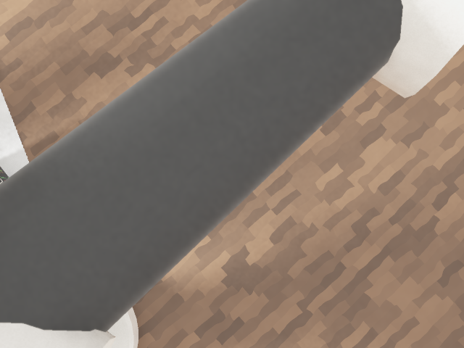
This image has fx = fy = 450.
> Is the spot at (30,210) in front of the spot at (237,111), as seen from the camera? Format: JSON
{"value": true}
> Could you estimate how far the spot at (441,277) is from the camera? I need it in cm. Format: JSON
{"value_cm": 52.7}
> depth of the spot at (115,284)
I need it in cm. Format: JSON
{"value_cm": 19.0}
> Tell me the distance from the viewpoint to the spot at (322,72). I need it in cm. Format: JSON
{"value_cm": 23.1}
> please estimate depth for the spot at (169,108)
I need it in cm. Format: JSON
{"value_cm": 20.3}
